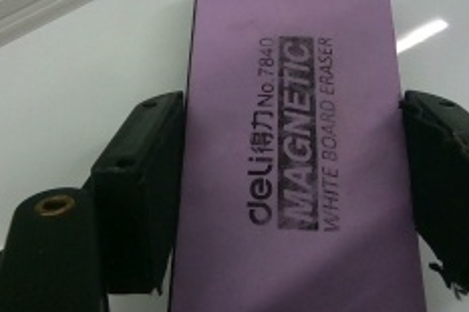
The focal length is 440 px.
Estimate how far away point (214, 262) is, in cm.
7.9
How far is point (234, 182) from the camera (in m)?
0.085
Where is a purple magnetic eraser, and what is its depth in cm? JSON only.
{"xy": [296, 276], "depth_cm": 7.9}
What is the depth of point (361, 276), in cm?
7.9
